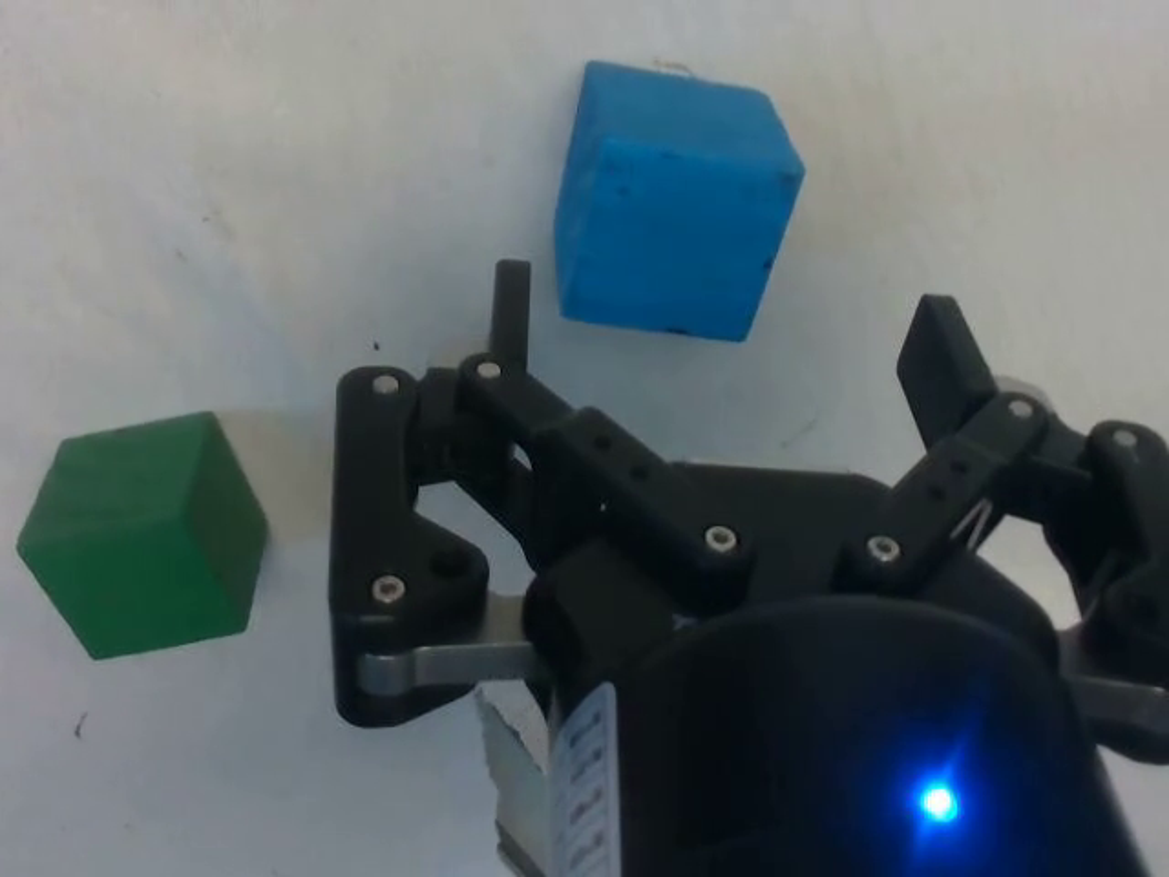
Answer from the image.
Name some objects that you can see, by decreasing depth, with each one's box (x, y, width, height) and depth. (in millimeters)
1. green cube: [18, 413, 249, 245]; 313 mm
2. blue cube: [555, 62, 249, 278]; 260 mm

